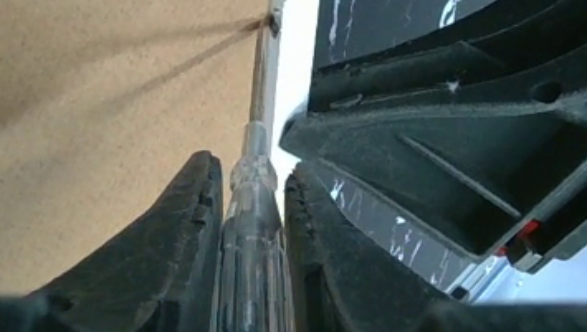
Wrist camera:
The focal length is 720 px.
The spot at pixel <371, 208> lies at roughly 15 inches from the camera.
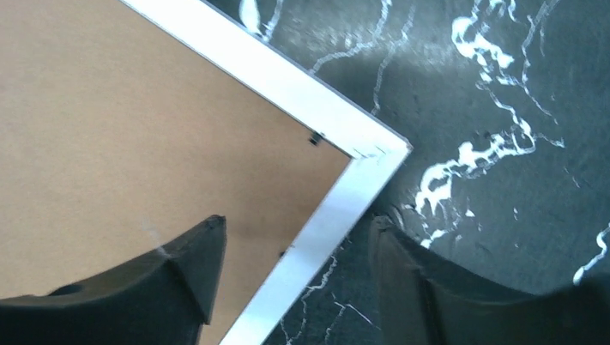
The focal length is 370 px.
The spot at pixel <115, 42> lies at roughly 7 inches from the camera.
